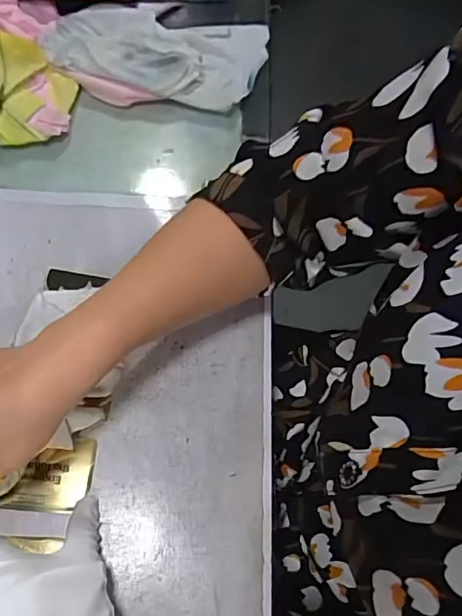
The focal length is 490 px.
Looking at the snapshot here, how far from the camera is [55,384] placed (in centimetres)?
26.3

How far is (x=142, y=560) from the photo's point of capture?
11.26 inches

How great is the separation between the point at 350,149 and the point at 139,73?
30.2 centimetres

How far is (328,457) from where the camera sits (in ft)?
0.817

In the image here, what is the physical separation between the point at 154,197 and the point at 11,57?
0.705 ft

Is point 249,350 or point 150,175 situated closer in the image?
point 249,350

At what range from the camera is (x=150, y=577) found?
0.281 m

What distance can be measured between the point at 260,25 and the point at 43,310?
38.3cm

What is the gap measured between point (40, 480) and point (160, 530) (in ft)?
0.292

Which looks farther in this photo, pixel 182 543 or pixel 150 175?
pixel 150 175

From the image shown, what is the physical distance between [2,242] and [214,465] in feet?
0.848

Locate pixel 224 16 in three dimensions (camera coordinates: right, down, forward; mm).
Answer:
(-16, -288, 569)

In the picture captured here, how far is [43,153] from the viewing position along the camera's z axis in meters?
0.469

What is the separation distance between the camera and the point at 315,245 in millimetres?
333

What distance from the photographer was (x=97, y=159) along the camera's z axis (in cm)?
47.4

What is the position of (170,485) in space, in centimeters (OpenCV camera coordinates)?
(-4.3, 12.3, 31.5)

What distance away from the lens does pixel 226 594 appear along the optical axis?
281mm

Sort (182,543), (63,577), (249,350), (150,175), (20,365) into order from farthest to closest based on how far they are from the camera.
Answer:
(150,175) → (249,350) → (182,543) → (20,365) → (63,577)

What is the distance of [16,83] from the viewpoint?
0.494m

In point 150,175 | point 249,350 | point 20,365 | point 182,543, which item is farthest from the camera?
point 150,175

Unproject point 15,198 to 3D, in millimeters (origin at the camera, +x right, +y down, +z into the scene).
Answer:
(-194, -93, 432)

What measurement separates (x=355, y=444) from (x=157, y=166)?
0.332 meters

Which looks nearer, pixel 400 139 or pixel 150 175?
pixel 400 139
